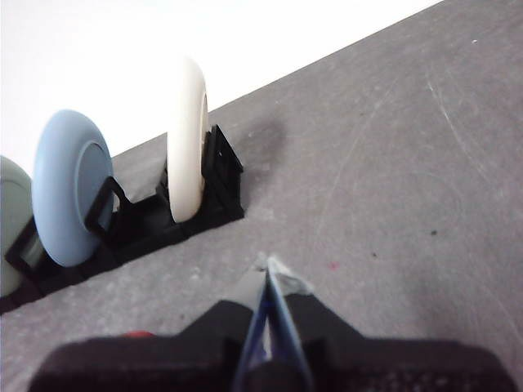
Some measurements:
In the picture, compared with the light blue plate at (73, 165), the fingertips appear lower.
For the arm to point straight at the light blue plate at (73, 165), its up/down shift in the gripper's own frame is 4.8 centimetres down.
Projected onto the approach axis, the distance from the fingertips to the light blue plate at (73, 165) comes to 28.7 centimetres.
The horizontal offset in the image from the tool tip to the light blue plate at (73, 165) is 21.8 centimetres to the left.
